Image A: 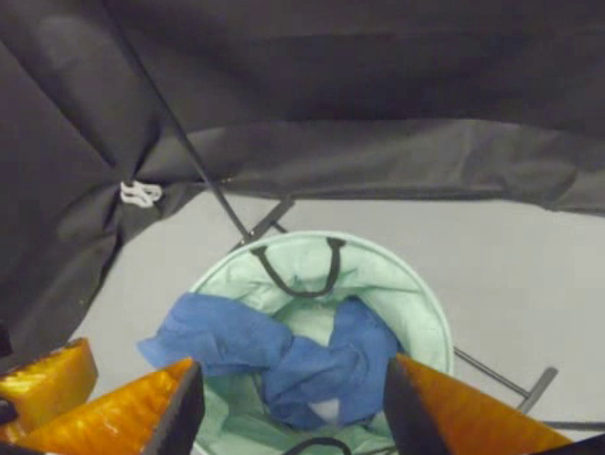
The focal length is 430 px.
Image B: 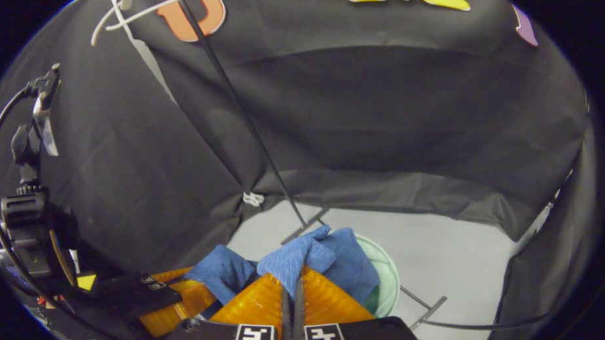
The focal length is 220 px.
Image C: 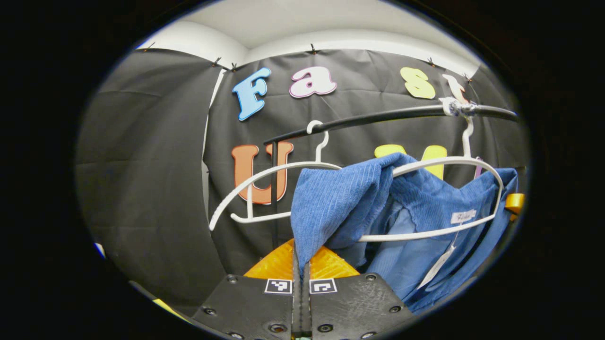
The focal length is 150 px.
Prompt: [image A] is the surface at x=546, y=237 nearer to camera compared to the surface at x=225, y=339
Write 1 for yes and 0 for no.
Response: 0

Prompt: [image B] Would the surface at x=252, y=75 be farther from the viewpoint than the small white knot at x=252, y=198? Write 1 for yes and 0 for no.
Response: 0

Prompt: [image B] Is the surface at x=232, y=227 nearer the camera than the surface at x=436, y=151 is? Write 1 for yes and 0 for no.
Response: 0

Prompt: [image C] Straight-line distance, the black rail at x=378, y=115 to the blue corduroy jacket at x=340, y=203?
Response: Around 154mm, point to point.

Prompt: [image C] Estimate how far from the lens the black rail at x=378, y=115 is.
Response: Its depth is about 176mm.

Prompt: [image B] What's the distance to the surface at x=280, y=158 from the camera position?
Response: 842mm, roughly.

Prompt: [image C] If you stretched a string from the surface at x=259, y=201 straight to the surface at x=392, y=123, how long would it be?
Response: Around 655mm.

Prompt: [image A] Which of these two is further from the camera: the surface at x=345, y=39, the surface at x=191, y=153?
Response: The surface at x=191, y=153 is deeper.

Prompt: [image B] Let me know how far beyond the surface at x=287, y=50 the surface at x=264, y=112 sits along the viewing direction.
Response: The surface at x=264, y=112 is 173mm farther back.

